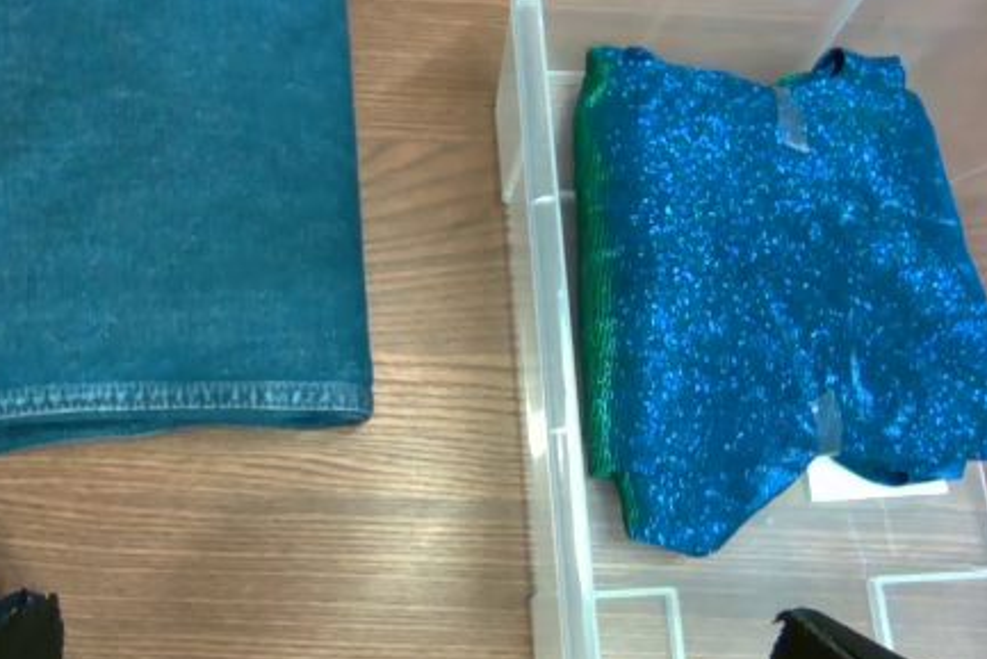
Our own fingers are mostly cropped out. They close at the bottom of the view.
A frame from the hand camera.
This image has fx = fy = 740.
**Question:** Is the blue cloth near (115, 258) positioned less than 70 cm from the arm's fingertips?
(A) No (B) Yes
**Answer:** B

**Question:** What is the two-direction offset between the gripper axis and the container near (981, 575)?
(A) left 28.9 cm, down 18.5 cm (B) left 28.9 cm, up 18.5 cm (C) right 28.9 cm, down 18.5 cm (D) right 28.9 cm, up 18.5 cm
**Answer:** C

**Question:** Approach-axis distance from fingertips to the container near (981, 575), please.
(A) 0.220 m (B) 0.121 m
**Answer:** A

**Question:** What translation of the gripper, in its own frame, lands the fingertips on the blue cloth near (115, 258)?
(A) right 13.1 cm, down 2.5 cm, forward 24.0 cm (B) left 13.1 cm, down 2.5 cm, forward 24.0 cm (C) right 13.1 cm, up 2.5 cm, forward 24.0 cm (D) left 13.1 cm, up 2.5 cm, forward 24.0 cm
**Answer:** B

